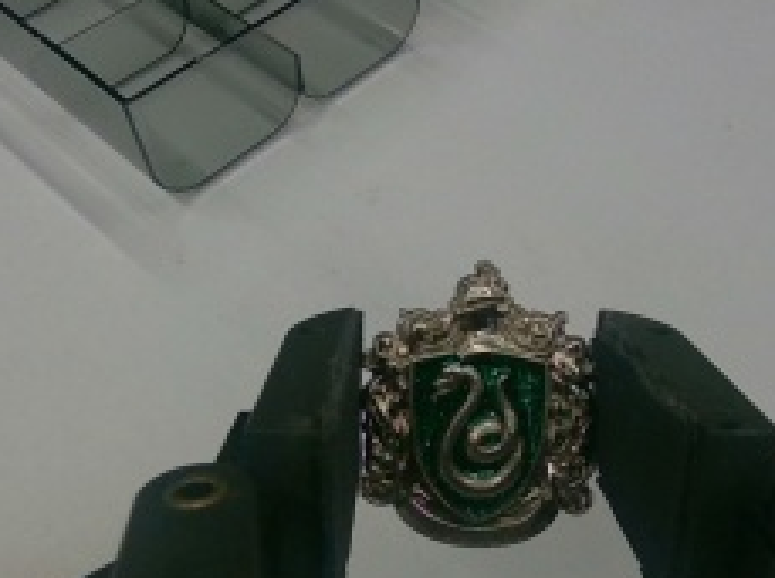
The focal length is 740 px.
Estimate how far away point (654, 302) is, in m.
0.218
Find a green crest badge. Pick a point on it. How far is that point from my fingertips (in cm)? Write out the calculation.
Where the fingertips would meet: at (473, 370), depth ≈ 11.2 cm
Green crest badge: at (478, 387), depth ≈ 8.4 cm
Ahead = object depth - fingertip depth = 8.4 - 11.2 = -2.8 cm
Right of the fingertips ≈ -0.2 cm
Down from the fingertips ≈ 0.0 cm
Straight-line distance = √(ahead² + right² + down²) = √((-2.8)² + (-0.2)² + 0.0²) = 2.8 cm
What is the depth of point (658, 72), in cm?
27.4
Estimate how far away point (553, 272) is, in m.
0.223
